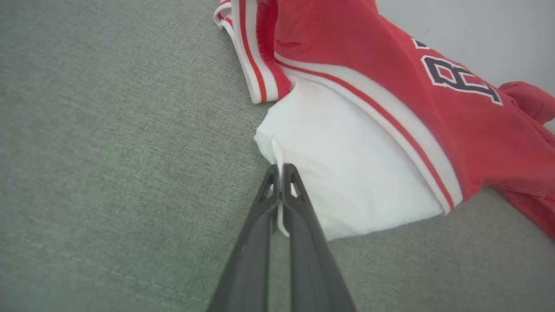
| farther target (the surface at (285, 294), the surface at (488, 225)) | surface at (488, 225) |
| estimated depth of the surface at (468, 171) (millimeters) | 138 |
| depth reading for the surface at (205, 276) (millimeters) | 103 |
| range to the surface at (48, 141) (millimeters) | 101 |
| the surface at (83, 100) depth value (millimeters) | 111 |
